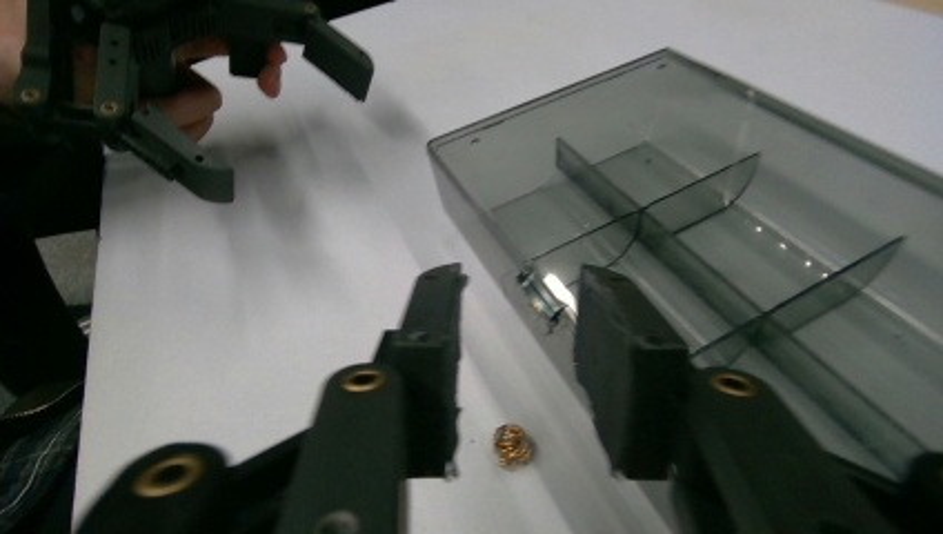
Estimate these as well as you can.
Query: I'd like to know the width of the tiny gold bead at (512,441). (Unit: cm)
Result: 1.3
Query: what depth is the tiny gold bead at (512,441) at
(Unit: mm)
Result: 151
